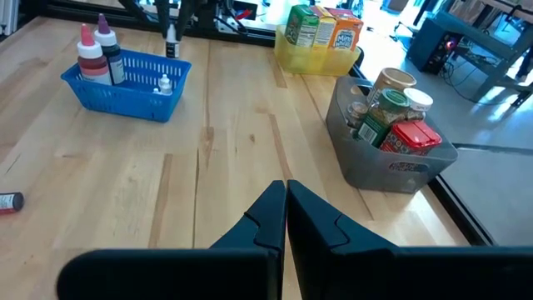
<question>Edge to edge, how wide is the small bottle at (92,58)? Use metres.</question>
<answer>0.031 m</answer>
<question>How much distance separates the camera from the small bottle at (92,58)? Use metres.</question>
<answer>0.358 m</answer>
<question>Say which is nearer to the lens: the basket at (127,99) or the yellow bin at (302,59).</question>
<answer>the basket</answer>
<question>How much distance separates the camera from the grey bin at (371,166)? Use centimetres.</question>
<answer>36.2 cm</answer>
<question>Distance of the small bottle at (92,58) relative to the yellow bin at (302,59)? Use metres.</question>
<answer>0.412 m</answer>
